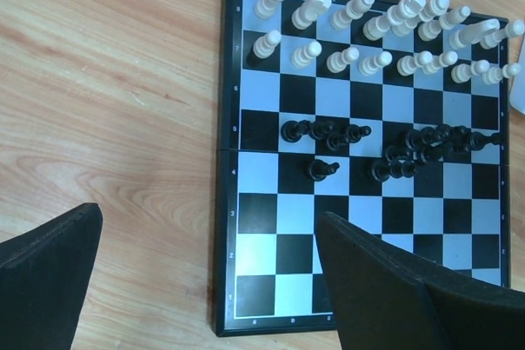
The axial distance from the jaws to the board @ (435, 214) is 10.2 cm.
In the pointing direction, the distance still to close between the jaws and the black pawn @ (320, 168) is 10.6 cm.
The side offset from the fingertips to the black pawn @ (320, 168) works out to 8.5 cm right.
